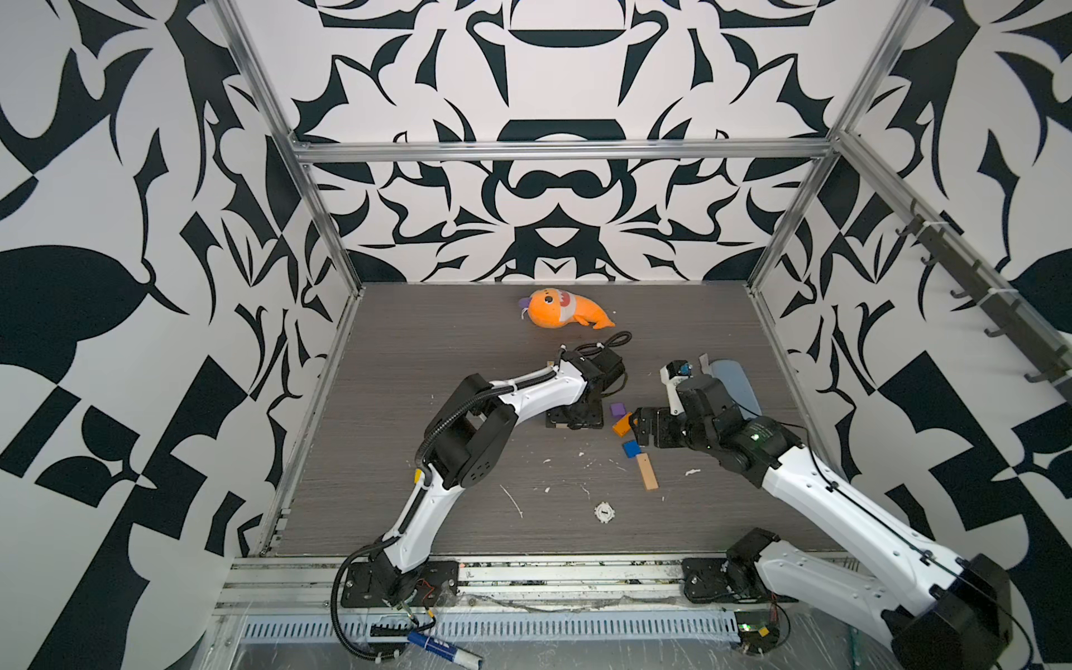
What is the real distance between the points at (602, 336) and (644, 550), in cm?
51.1
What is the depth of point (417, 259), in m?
1.220
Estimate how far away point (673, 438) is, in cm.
70.7
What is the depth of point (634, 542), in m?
0.801
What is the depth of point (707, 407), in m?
0.604
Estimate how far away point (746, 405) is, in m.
0.959
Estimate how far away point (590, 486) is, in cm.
87.2
